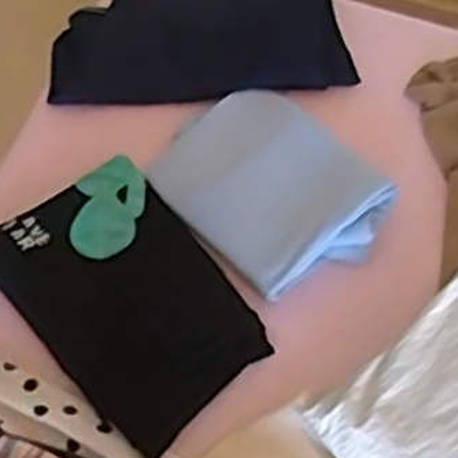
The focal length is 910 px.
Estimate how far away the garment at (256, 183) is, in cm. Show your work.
Endpoints: (198, 117), (354, 263)
Real size ~ 20.3 cm
Size in the image = sqrt((354 - 198)**2 + (263 - 117)**2) = 214 px
Distance from the camera = focal length * real size / size in the image = 910 * 20.3 / 214 = 86.3 cm
